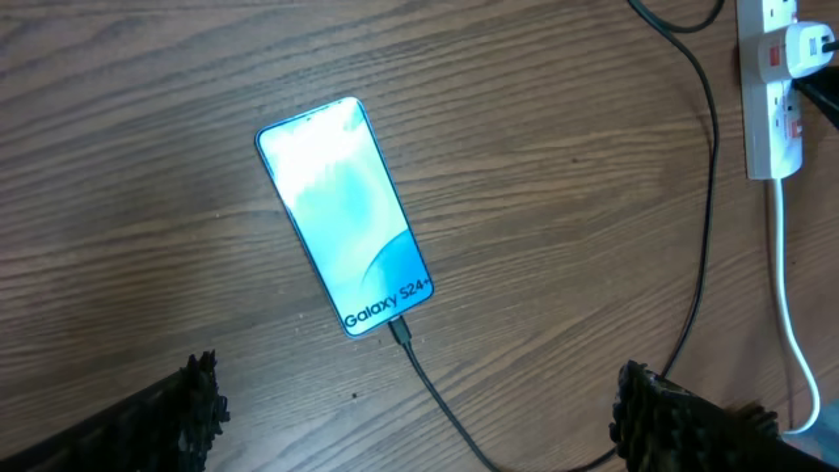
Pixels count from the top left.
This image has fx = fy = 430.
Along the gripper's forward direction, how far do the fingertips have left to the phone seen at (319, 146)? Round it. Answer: Roughly 21 cm.
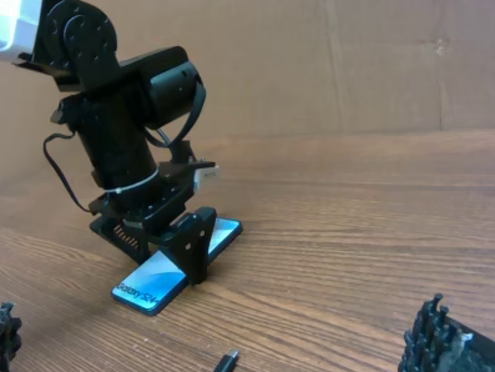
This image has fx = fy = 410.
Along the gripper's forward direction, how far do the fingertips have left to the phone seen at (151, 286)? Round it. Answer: Roughly 27 cm.
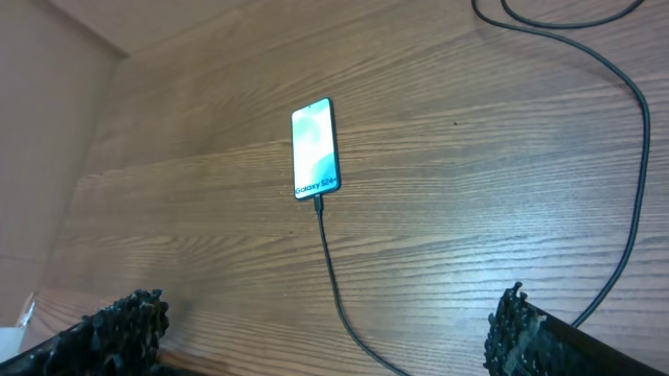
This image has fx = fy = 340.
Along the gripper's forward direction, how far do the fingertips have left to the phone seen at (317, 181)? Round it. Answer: Roughly 38 cm.
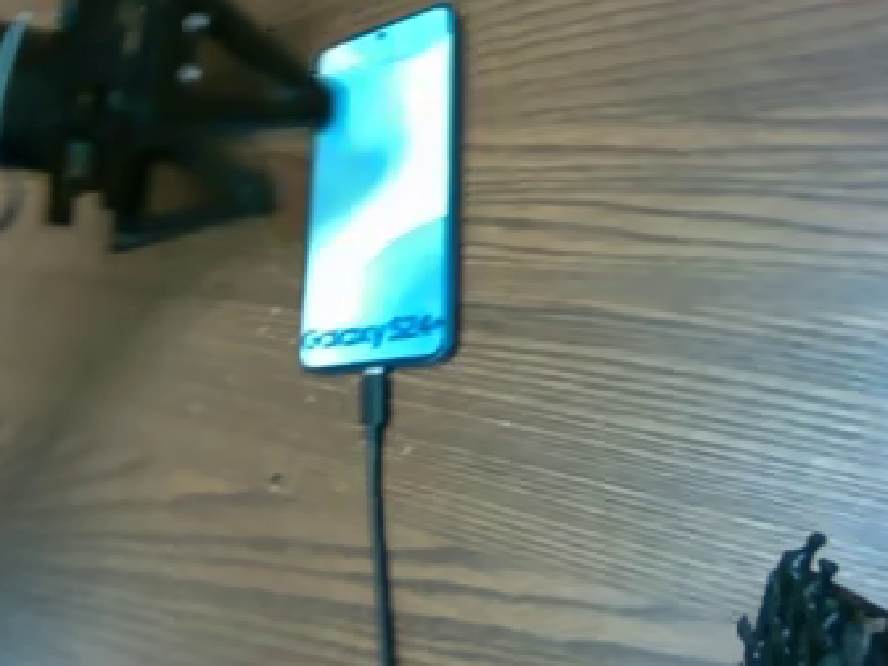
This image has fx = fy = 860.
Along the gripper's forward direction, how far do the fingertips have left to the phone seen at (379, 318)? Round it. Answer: Roughly 24 cm.
